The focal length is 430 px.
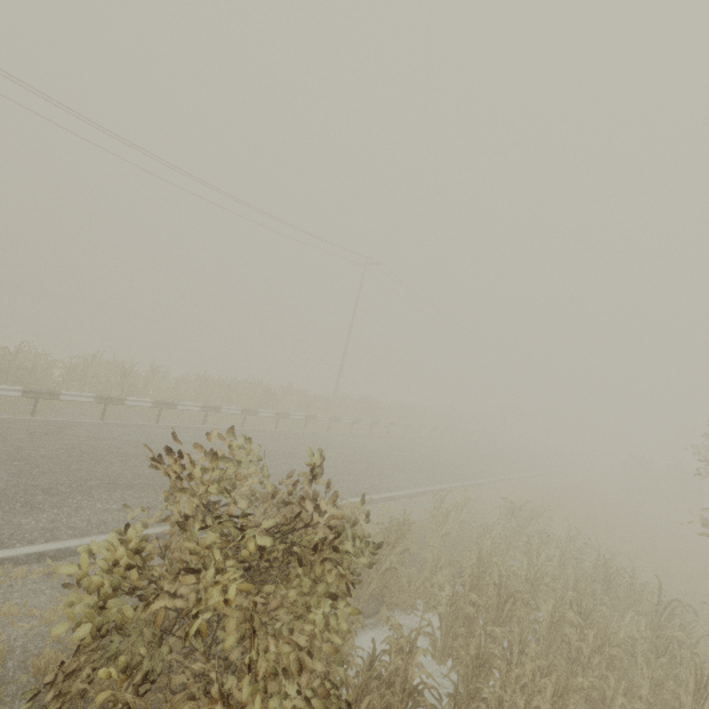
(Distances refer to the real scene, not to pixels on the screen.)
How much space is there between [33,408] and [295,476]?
330 inches

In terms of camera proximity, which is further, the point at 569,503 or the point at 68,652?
the point at 569,503

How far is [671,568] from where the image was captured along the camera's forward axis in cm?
1563

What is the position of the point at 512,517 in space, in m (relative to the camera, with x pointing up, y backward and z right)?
(-5.30, -13.72, 5.12)

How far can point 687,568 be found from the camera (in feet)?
53.0

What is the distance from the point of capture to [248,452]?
4.92 metres

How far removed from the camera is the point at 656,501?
32.9 metres

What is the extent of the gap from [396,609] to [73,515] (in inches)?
269

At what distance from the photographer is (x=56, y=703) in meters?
4.21

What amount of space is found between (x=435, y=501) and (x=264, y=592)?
8802 mm

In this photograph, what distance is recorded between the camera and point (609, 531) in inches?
735

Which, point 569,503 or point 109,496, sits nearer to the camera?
point 109,496

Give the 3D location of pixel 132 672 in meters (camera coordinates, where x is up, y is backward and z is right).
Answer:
(-2.81, -3.80, -1.95)

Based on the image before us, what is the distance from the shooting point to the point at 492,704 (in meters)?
5.80

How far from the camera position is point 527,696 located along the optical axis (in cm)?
551

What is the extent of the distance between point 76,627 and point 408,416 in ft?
97.3

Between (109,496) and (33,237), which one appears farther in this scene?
(33,237)

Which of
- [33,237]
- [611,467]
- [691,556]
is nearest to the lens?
[691,556]

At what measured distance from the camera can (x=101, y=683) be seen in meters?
5.23

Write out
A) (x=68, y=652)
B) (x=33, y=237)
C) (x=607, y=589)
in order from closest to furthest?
(x=68, y=652)
(x=607, y=589)
(x=33, y=237)

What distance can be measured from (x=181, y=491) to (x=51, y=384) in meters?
16.1
